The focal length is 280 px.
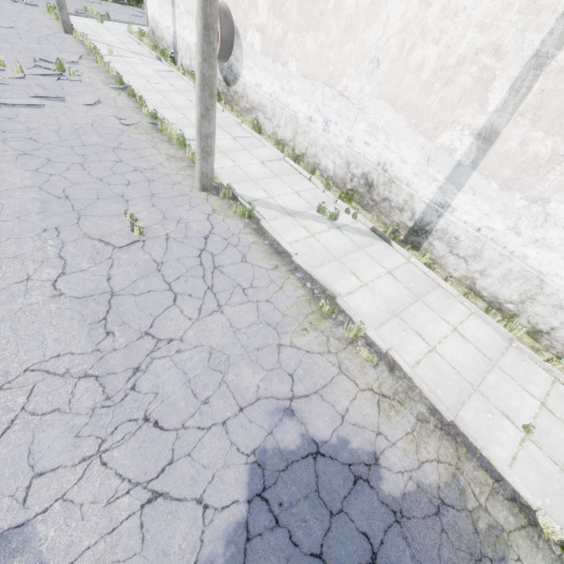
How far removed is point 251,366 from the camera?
4.84 m

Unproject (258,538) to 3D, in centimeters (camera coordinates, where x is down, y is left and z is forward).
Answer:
(308, 28, 338)

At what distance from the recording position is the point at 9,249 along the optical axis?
5.39 m

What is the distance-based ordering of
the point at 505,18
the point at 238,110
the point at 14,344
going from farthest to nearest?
the point at 238,110 → the point at 505,18 → the point at 14,344

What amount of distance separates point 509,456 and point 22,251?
951cm

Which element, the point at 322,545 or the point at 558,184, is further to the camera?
the point at 558,184

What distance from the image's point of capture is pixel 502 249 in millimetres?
6711

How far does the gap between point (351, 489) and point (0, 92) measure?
49.3 ft

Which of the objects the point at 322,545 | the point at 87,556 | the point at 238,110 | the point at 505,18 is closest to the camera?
the point at 87,556

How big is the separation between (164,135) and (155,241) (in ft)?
18.9

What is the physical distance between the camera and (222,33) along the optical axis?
11320 mm

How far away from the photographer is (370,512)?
3.79 meters

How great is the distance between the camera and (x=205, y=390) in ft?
14.4

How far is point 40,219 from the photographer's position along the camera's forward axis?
19.9 ft

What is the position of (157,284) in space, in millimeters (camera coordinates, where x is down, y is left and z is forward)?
(44, 2467, 5578)

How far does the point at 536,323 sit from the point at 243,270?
7.00 m

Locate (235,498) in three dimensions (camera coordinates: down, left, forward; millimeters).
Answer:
(2756, 589, 3592)

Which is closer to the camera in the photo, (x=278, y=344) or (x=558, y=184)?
(x=278, y=344)

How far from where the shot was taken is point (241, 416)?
14.0 ft

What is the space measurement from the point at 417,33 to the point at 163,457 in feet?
32.5

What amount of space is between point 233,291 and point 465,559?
208 inches

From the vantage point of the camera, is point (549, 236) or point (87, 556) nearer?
point (87, 556)

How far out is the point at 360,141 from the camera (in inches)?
342
